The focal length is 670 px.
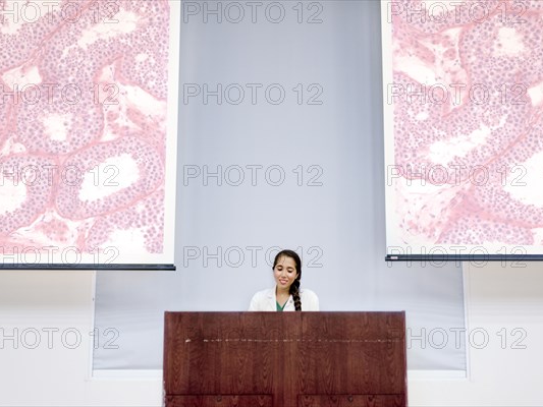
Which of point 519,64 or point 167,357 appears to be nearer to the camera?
point 167,357

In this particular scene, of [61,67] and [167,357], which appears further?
[61,67]

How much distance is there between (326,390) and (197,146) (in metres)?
1.95

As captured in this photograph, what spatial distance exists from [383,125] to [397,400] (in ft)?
5.94

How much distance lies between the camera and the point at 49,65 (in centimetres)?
370

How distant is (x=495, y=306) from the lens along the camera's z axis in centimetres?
372

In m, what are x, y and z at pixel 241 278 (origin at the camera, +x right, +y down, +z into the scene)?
(-0.17, 0.42, 3.77)

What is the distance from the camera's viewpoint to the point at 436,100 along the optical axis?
3.64m

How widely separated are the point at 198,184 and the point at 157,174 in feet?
1.03

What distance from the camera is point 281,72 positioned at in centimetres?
391

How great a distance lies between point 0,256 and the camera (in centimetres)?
354

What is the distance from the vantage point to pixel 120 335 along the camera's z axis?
12.2 ft

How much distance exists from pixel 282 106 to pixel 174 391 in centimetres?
205

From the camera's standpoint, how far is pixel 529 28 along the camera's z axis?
3694mm

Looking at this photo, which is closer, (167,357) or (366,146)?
(167,357)

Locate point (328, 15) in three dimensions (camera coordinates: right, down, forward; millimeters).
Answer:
(338, -1113, 3961)

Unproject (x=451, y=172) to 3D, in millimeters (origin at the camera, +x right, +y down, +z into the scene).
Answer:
(968, -167, 3581)

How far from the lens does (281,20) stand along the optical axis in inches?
156

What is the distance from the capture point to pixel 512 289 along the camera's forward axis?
372 centimetres

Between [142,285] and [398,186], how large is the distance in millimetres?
1519

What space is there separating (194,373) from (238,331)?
21 centimetres
